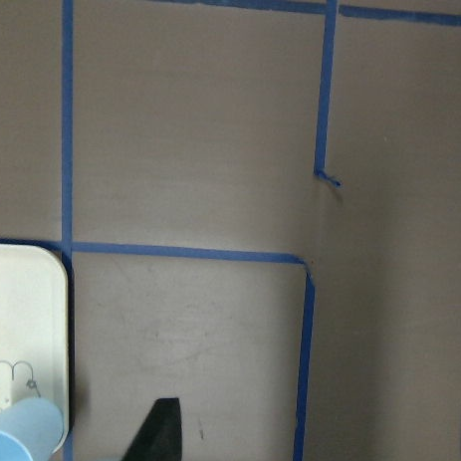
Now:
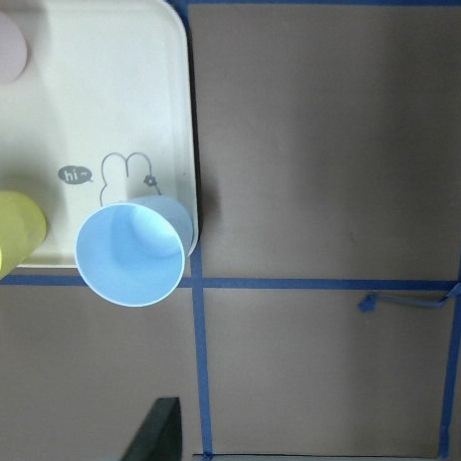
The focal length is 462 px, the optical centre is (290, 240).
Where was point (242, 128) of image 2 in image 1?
[110, 346]
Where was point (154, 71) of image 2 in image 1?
[39, 302]
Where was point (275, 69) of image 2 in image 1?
[137, 303]
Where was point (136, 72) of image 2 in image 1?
[25, 302]
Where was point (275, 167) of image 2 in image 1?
[136, 377]
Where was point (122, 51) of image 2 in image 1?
[15, 286]
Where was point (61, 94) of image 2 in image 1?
out of view
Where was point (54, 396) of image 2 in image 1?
out of view
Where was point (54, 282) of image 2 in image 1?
out of view
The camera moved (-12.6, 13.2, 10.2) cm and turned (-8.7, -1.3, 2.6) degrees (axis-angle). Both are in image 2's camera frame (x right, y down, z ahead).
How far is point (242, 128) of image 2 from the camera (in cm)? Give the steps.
Same point in image 1: (110, 346)
Lens distortion: small
Without the rotation = (110, 346) rotated by (8.7, 1.3, -2.6) degrees = (129, 281)
Shift in y = 281 − 128 = 153 px
Pixels from centre = 281 − 240 = 41 px
Depth = (focal length × move down − pixels from centre × move ahead) / shift = (462 × 13.2 − 41 × 10.2) / 153 = (6098.4 − 418.2) / 153 = 5680.2 / 153 = 37.1 cm
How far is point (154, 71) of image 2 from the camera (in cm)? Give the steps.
Same point in image 1: (39, 302)
Lens distortion: small
Without the rotation = (39, 302) rotated by (8.7, 1.3, -2.6) degrees = (56, 242)
Shift in y = 242 − 71 = 171 px
Pixels from centre = 242 − 240 = 2 px
Depth = (focal length × move down − pixels from centre × move ahead) / shift = (462 × 13.2 − 2 × 10.2) / 171 = (6098.4 − 20.4) / 171 = 6078 / 171 = 35.5 cm
